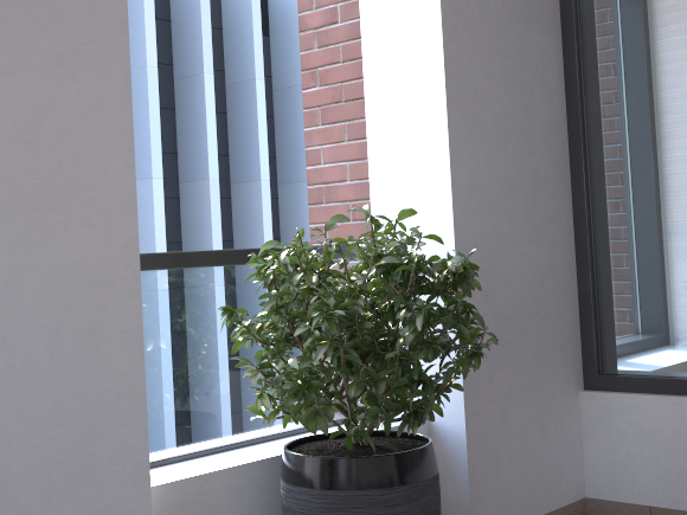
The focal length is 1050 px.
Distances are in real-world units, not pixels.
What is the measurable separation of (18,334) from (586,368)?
8.04 feet

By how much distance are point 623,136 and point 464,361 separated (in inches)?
63.0

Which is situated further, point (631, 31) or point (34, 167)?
point (631, 31)

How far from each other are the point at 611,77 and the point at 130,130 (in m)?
2.15

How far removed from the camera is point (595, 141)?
13.2ft

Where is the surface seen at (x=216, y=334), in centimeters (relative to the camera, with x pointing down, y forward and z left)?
(23, 315, 38)

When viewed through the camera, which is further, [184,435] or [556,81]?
[556,81]

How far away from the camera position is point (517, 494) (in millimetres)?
3708

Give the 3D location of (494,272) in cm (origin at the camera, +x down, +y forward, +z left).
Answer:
(5, 366, -52)

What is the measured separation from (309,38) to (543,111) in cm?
91

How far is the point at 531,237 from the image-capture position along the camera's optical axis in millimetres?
3850

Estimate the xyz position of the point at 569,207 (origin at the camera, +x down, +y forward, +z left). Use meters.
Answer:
(-0.19, 4.07, -0.86)

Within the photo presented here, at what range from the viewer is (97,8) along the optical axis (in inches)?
96.3

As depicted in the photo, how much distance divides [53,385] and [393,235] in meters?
0.97

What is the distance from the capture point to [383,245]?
2.89m

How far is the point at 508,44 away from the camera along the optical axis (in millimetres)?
3791

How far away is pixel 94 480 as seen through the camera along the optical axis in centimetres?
240

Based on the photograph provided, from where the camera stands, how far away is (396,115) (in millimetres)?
3630

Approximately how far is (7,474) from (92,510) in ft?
0.80

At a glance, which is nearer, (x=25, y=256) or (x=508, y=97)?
(x=25, y=256)

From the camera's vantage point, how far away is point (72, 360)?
2.37 meters

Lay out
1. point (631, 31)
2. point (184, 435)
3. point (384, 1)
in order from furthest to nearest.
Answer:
point (631, 31) > point (384, 1) > point (184, 435)

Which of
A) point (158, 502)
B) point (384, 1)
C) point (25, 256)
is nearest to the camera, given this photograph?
point (25, 256)
